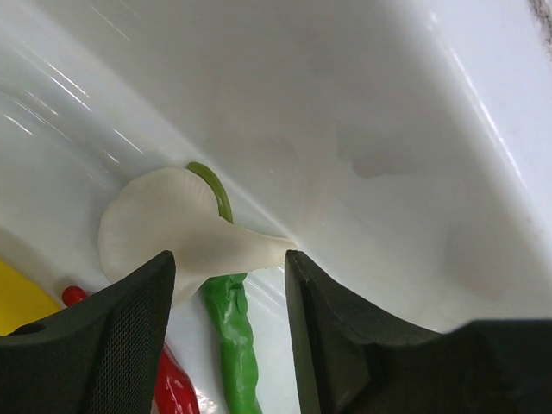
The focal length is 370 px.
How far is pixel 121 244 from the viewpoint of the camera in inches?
6.60

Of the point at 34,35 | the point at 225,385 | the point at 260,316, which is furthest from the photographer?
the point at 260,316

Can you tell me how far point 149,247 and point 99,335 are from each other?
0.103m

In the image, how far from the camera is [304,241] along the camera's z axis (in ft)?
0.697

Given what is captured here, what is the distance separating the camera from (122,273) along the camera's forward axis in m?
0.169

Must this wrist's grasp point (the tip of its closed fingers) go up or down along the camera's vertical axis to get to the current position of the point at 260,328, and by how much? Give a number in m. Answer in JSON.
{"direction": "down", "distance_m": 0.052}

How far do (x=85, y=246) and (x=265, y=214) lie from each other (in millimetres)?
92

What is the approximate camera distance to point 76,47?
149mm

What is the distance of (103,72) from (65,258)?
0.085 metres

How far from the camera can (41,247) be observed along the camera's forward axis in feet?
0.519

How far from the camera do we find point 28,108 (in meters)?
0.148

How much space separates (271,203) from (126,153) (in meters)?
0.077

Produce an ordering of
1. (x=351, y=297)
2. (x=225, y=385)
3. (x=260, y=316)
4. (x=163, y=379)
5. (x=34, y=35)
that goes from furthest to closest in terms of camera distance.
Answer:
(x=260, y=316) > (x=225, y=385) > (x=163, y=379) > (x=34, y=35) > (x=351, y=297)

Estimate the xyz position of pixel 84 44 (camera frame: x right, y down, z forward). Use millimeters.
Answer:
(-79, -68, 149)

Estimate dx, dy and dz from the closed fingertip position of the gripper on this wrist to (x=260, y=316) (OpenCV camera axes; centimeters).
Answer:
(0.9, 4.5, 7.3)

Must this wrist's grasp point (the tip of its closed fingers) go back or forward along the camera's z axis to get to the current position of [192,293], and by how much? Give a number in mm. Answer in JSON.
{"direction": "forward", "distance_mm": 31}

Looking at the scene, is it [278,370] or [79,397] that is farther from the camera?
[278,370]

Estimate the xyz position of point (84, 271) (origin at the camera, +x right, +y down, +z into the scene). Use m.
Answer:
(-0.090, 0.030, 0.169)

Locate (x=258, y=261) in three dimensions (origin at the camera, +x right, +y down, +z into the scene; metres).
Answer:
(-0.009, 0.027, 0.181)

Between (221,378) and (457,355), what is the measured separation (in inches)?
7.35

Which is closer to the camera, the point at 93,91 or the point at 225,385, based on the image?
the point at 93,91

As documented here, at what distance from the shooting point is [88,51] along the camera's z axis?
0.496 ft

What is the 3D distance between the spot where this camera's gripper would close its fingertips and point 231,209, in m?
0.048

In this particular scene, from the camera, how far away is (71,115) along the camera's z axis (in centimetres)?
15.6

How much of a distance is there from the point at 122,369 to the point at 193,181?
106 mm

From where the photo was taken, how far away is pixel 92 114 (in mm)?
160

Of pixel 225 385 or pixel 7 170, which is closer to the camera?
pixel 7 170
